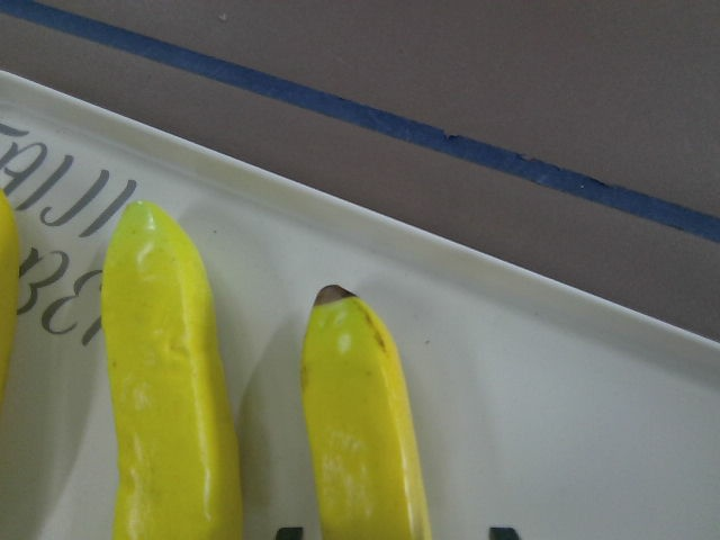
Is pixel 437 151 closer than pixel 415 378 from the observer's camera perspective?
No

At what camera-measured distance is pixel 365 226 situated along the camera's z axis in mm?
197

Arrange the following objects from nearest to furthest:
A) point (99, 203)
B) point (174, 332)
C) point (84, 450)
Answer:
point (174, 332) → point (84, 450) → point (99, 203)

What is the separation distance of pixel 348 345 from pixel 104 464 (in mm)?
99

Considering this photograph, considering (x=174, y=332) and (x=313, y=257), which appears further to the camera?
(x=313, y=257)

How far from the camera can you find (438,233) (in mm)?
202

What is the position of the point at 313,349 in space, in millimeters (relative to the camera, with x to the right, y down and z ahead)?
(-15, 24, 162)

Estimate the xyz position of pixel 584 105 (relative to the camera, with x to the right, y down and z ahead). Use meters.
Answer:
(0.092, -0.069, 0.215)

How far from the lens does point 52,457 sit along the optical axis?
0.182 m

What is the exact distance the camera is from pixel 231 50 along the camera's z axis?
22.1cm

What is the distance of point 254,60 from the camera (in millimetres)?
220

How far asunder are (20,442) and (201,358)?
7.9cm

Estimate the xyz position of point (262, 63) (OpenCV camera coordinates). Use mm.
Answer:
(-41, -88, 220)

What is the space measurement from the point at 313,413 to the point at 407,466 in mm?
31

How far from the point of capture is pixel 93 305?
0.195m

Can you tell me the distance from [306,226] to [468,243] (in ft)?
0.205

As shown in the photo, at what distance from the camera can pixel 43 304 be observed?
19.5cm

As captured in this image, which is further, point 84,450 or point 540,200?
point 540,200

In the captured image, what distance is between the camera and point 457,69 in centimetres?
21.9

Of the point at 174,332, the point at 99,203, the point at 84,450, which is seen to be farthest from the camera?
the point at 99,203

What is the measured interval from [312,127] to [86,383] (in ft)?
0.423

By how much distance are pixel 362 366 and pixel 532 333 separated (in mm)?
72

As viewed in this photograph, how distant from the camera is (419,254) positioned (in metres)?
0.195
